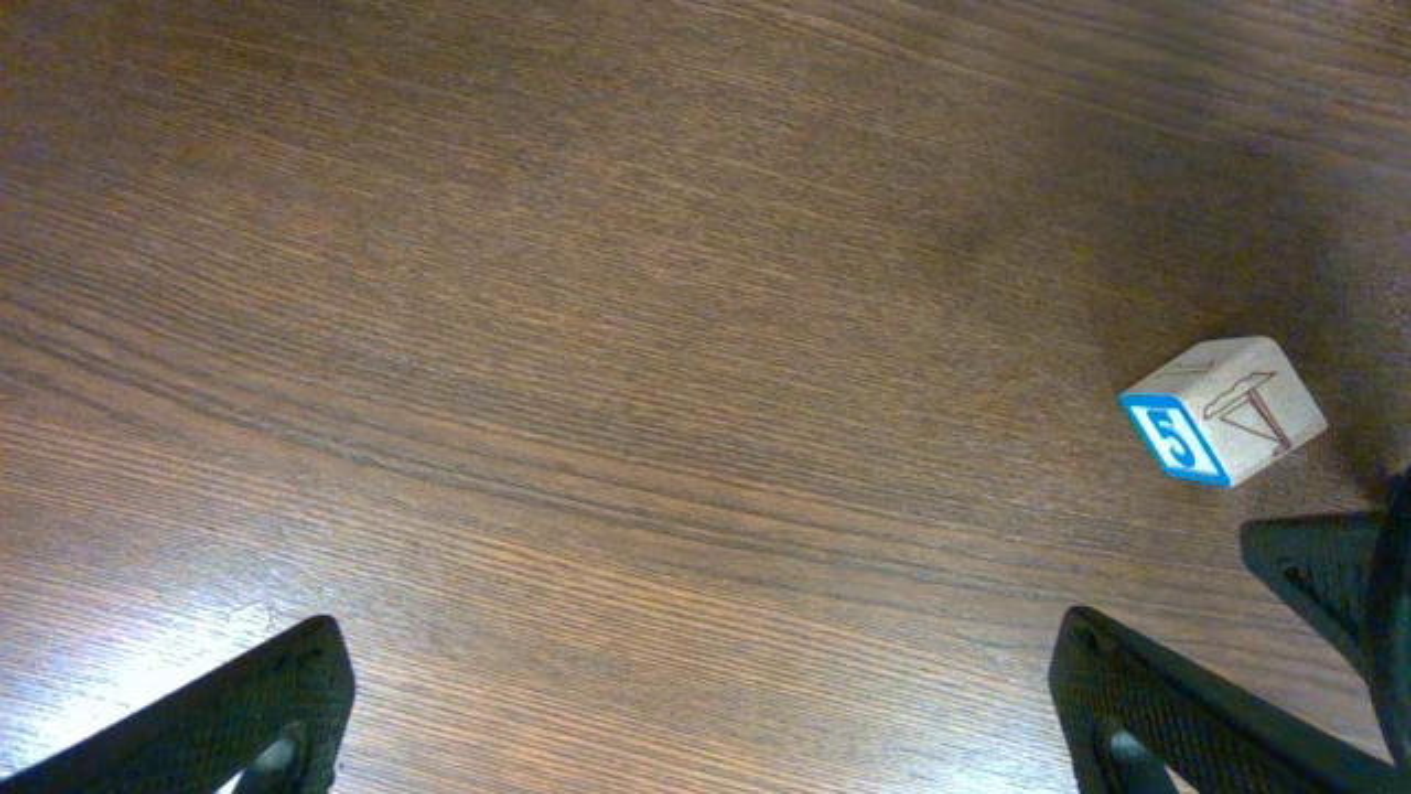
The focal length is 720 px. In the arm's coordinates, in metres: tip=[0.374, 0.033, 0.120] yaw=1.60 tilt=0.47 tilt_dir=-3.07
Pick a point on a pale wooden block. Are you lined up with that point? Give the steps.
Pale wooden block: at (1222, 409)
Where the gripper would land: (711, 511)
Error right in the image ~ 0.139 m
Error up in the image ~ 0.034 m
Image right, in the arm's axes = (cos(yaw), sin(yaw)) = (cos(1.60), sin(1.60)) = (-0.029, 1.000)
Image up, in the arm's axes = (-sin(yaw), cos(yaw)) = (-1.000, -0.029)
Move = error right * image right + error up * image up = 0.139 * (-0.029, 1.000) + 0.034 * (-1.000, -0.029) = (-0.038, 0.138) m
Target = tip + move = (0.374, 0.033) + (-0.038, 0.138) = (0.336, 0.171) m
Distance to move = sqrt((-0.038)**2 + 0.138**2) = 0.143 m
Lined up (within 0.02 m)? 0.143 >= 0.02, so no
